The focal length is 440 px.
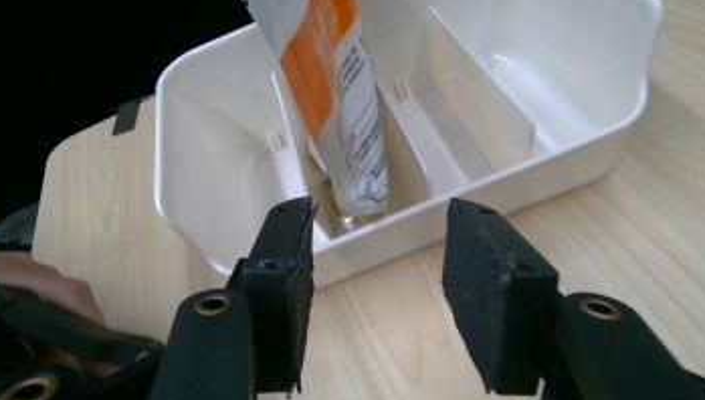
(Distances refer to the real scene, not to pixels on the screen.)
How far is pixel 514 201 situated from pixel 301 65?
0.446ft

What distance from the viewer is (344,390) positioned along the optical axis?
21.5 cm

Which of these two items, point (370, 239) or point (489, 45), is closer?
point (370, 239)

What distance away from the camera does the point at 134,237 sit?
0.318 m

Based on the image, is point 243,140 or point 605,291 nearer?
point 605,291

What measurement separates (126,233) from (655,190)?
34.1 cm

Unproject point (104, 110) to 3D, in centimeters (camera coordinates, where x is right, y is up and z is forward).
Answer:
(-61.1, 22.1, 105.2)

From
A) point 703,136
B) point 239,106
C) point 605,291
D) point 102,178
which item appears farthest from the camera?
point 102,178

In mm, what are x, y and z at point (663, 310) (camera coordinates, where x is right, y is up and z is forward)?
(139, -49, 200)

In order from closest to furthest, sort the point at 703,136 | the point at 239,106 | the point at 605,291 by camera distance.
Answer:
the point at 605,291
the point at 703,136
the point at 239,106

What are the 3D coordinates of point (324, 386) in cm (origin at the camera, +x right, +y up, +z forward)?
(-1.4, -9.3, 21.9)

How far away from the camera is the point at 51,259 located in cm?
32.6

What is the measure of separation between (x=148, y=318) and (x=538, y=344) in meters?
0.259

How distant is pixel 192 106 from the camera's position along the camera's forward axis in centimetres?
27.4

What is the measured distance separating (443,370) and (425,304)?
0.035m

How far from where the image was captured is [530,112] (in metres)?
0.287

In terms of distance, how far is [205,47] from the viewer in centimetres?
26.3

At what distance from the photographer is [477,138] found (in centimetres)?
27.7

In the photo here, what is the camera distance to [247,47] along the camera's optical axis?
0.885 feet

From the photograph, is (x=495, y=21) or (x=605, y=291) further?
(x=495, y=21)

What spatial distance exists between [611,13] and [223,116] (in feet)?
0.751

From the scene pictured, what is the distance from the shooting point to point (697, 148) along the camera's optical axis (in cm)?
24.2

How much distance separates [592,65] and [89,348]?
27.1 cm
